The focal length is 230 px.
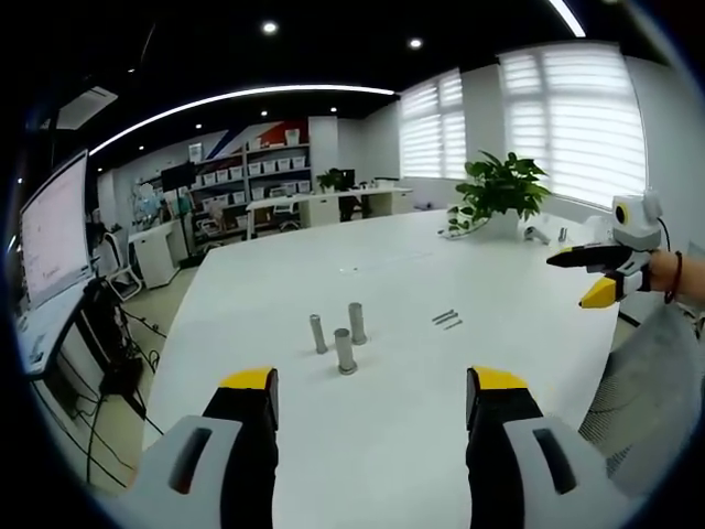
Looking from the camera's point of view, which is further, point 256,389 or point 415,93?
point 415,93

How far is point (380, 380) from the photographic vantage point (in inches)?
10.89

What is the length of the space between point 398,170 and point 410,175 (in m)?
0.42

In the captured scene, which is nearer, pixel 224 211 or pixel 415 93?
pixel 415 93

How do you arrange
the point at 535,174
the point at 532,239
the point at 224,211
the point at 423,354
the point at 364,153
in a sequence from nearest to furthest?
the point at 423,354 < the point at 535,174 < the point at 532,239 < the point at 224,211 < the point at 364,153

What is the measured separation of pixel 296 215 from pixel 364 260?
4.25 meters

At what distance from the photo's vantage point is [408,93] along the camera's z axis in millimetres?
3449

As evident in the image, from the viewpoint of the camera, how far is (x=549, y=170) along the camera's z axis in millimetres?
1747

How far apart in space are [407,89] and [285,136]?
2870 mm

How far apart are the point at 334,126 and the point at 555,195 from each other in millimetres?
4957

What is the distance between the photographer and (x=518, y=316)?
370 millimetres

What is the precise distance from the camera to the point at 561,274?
1.687ft

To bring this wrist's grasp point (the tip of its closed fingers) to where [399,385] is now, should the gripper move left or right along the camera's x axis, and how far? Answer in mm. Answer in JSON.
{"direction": "right", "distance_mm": 35}

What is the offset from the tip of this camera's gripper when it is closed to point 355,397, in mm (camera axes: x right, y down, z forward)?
(-19, 96, 136)

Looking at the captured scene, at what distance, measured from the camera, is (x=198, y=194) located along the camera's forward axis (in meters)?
3.95

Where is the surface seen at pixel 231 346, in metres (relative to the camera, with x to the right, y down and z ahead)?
(-0.232, 0.131, 0.332)

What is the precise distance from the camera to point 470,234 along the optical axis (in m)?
0.92

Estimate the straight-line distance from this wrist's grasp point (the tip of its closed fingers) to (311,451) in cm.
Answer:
15.7

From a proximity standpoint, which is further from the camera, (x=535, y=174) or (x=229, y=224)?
(x=229, y=224)

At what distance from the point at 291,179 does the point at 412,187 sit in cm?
270.0

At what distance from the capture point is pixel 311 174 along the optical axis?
4954mm

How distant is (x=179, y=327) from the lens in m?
0.36

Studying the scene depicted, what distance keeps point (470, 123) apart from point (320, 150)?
141.04 inches

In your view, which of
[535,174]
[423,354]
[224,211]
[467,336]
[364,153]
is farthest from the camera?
[364,153]

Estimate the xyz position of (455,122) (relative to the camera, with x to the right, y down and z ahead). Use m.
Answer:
(1.285, -2.160, 2.785)

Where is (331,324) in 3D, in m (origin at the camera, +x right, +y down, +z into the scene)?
(-0.065, 0.096, 0.394)

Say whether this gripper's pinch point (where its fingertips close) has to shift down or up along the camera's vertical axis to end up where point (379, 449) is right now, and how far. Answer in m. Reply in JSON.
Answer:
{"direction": "down", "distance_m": 0.123}
